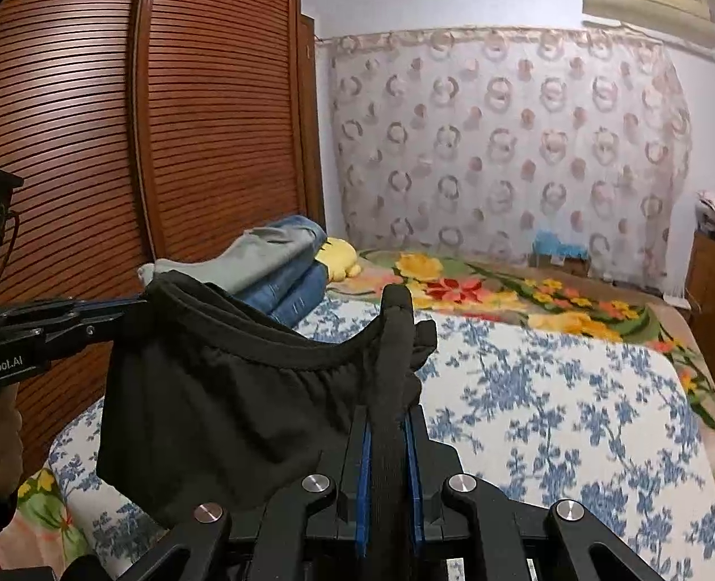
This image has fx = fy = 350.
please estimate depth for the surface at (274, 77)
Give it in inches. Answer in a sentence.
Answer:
Seen from the camera, the surface at (274, 77) lies at a depth of 50.5 in.
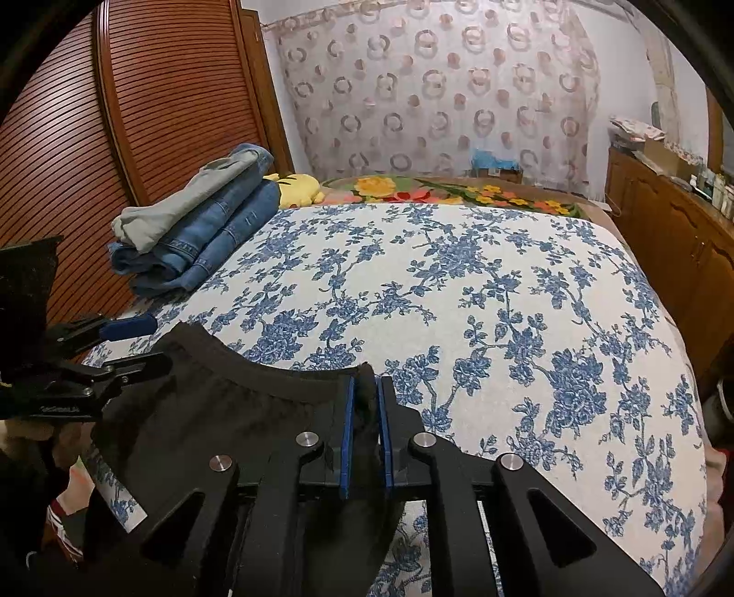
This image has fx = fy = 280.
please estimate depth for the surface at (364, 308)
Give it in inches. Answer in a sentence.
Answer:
Seen from the camera, the surface at (364, 308) lies at a depth of 10.8 in.
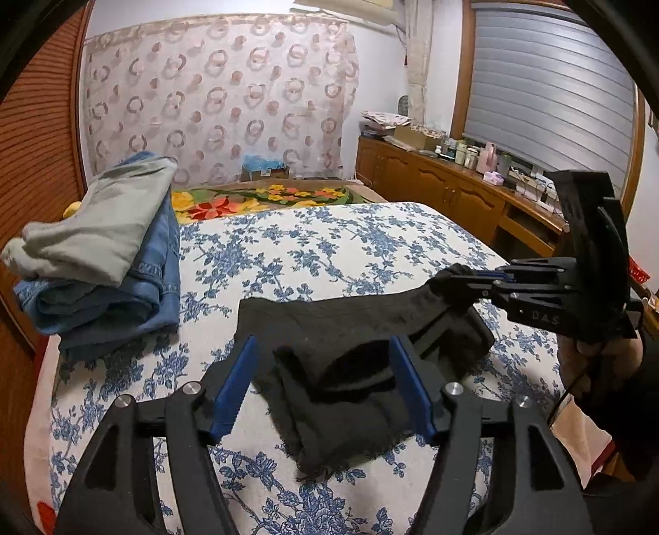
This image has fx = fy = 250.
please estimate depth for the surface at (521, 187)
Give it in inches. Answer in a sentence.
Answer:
Seen from the camera, the surface at (521, 187) lies at a depth of 46.0 in.
